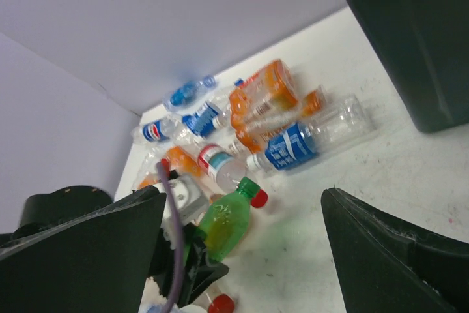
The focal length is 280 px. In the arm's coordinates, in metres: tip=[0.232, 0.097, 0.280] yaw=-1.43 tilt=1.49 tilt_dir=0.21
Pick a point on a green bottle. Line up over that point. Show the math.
Green bottle: at (223, 225)
Spot straight below the gripper: (388, 275)
Gap right in the picture ~ -0.161 m
Gap up in the picture ~ 0.066 m
Picture right, in the arm's axes = (cos(yaw), sin(yaw)) = (cos(-1.43), sin(-1.43)) = (0.140, -0.990)
Picture up, in the arm's axes = (-sin(yaw), cos(yaw)) = (0.990, 0.140)
Move = gap right * picture right + gap up * picture up = -0.161 * (0.140, -0.990) + 0.066 * (0.990, 0.140) = (0.043, 0.169) m
Target = tip + move = (0.232, 0.097) + (0.043, 0.169) = (0.275, 0.266) m
Distance to move = sqrt(0.043**2 + 0.169**2) = 0.174 m
Lined up before moving (within 0.02 m)? 0.174 >= 0.02, so no
